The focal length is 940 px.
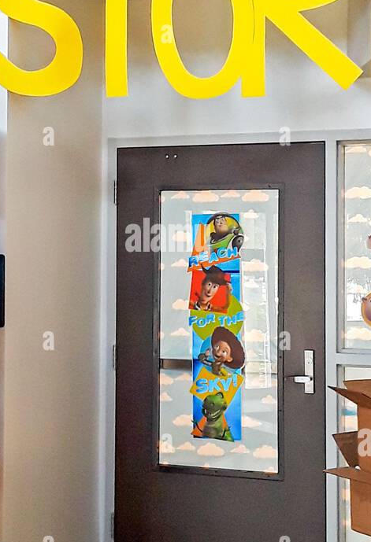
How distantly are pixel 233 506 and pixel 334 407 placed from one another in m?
0.64

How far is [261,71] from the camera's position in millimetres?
3338

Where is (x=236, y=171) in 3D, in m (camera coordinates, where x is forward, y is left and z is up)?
(4.25, -0.23, 0.45)

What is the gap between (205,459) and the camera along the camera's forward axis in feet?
14.0

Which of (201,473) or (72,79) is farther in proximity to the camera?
(201,473)

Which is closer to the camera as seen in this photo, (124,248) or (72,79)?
(72,79)

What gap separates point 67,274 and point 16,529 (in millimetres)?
1106

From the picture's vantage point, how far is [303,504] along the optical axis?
13.6 feet

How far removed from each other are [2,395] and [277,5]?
1733 mm

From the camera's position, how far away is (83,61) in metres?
4.32

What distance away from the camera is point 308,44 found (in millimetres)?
3283

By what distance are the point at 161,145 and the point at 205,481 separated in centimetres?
155

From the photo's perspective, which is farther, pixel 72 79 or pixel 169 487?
pixel 169 487

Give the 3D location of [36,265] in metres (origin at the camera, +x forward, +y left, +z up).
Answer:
(3.77, 0.60, 0.02)

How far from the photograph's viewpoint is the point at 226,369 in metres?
4.24

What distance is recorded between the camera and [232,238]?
4.26 metres

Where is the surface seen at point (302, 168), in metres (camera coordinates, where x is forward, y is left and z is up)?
(4.19, -0.52, 0.46)

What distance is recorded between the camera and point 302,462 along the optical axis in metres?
4.14

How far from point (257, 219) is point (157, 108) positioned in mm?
714

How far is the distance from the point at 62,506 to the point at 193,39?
7.18 feet

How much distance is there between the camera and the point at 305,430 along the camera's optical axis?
4.14 meters
